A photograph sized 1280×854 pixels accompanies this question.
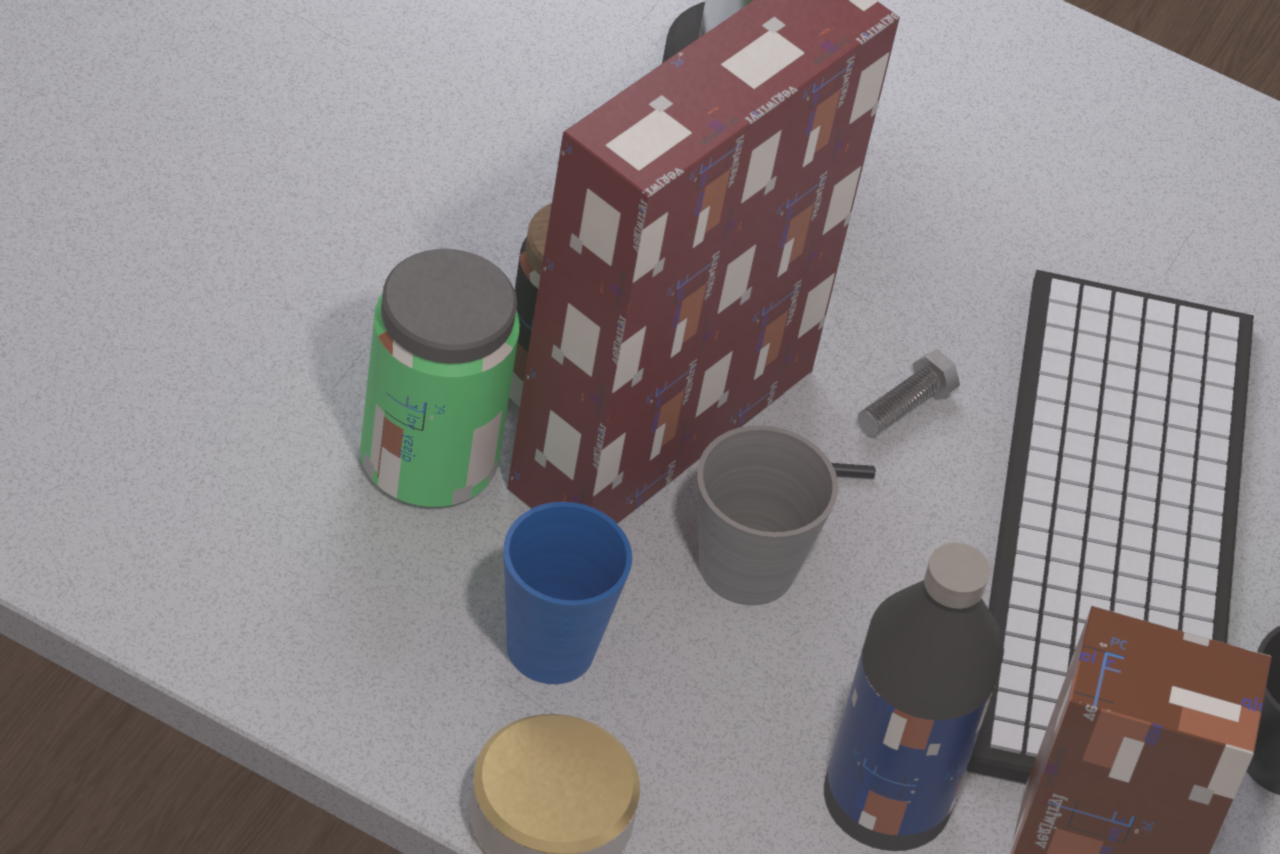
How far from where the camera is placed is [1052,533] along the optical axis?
6.729 feet

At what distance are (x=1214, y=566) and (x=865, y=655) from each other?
0.967 feet

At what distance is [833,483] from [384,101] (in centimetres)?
41.7

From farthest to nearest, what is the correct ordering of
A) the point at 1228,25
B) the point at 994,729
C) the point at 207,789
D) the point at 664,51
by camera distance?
the point at 1228,25 → the point at 207,789 → the point at 664,51 → the point at 994,729

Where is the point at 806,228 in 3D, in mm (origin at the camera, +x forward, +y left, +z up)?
(1984, -89, 106)

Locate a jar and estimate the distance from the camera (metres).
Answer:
(439, 377), 1.936 metres

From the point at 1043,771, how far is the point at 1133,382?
357 mm

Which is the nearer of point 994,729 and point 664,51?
point 994,729

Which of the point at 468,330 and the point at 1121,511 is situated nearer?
the point at 468,330

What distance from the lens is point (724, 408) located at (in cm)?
205.2

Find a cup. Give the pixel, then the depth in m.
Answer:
[760, 510], 2.030 m

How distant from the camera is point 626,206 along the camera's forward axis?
1.821m

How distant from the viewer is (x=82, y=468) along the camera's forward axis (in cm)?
201.3

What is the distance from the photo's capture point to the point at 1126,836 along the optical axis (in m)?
1.859

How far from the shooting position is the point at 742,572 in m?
1.981

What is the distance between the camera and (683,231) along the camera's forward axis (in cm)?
186.1

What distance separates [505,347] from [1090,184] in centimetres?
46.5

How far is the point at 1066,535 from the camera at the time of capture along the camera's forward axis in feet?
6.727

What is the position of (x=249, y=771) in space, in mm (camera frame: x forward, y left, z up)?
(3023, 317, -280)
